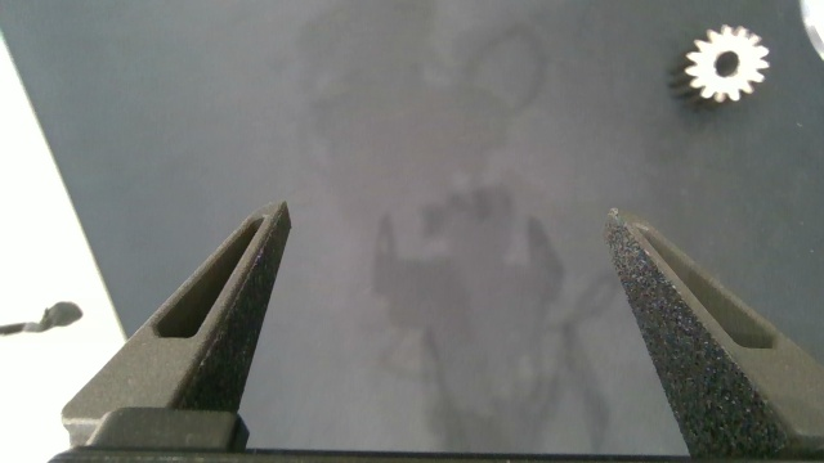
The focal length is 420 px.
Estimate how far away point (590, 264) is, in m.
0.287
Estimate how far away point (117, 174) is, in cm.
31.9
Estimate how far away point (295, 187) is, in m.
0.305
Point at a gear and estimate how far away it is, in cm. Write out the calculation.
Location: (728, 63)
Edge pixels: (704, 41), (752, 89)
Size in the image = sqrt((752 - 704)**2 + (89 - 41)**2) = 68 px
Physical size ~ 4.0 cm
Distance = focal length * physical size / size in the image = 420 * 4.0 / 68 = 24.7 cm
